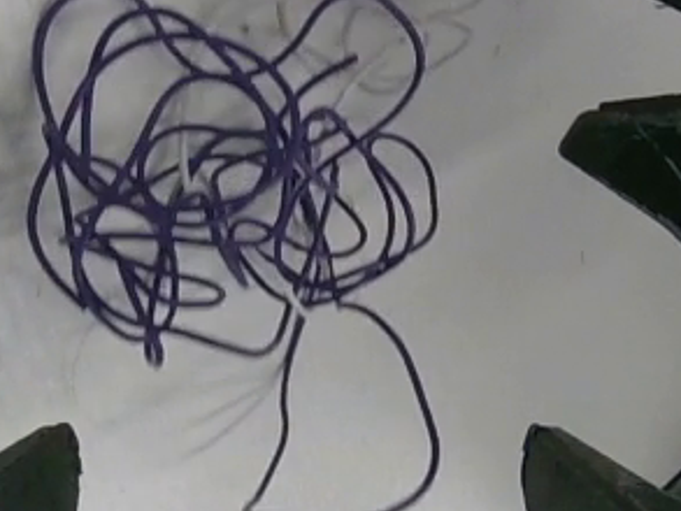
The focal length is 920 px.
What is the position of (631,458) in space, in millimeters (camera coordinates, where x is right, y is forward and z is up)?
(139, 434, -98)

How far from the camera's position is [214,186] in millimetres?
226

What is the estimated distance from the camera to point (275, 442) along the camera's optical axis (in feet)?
0.869

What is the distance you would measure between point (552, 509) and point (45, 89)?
0.422 ft

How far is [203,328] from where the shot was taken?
9.25 inches

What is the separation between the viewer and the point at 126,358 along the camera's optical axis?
0.221 metres

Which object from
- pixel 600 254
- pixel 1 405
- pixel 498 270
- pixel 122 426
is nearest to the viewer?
pixel 1 405

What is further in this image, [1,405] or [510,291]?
[510,291]

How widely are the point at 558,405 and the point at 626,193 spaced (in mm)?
191

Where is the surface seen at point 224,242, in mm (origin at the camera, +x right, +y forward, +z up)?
(-30, 233, 3)

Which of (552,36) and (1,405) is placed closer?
(1,405)

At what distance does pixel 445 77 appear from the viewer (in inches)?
10.73

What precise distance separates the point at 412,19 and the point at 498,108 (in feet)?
0.165

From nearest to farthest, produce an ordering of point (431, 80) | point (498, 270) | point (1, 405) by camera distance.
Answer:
point (1, 405)
point (431, 80)
point (498, 270)

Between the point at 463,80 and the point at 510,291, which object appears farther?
the point at 510,291

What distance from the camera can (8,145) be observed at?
0.615 ft

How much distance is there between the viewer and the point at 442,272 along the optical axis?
296mm

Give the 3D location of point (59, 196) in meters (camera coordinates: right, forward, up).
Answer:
(-0.061, 0.198, 0.013)

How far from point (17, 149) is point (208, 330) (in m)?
0.071

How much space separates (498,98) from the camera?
0.957 ft

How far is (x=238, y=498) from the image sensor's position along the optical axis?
0.854 feet

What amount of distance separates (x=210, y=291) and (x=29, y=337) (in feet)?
0.162
